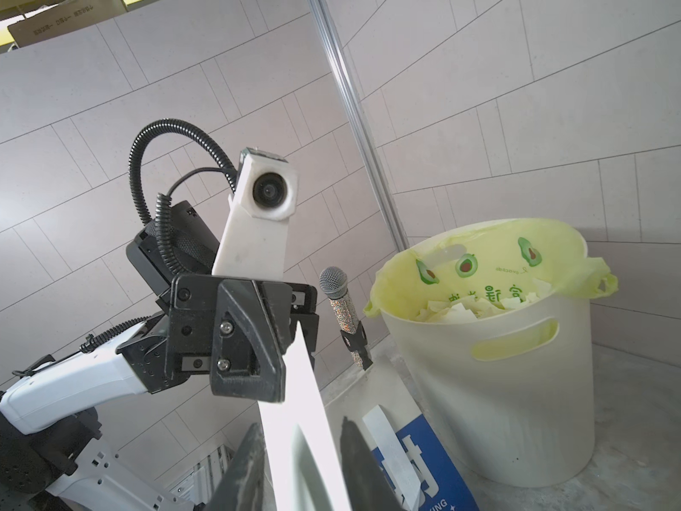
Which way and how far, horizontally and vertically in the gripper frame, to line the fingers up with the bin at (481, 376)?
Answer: right 21.3 cm; down 17.0 cm
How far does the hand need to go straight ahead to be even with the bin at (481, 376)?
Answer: 19.3 cm
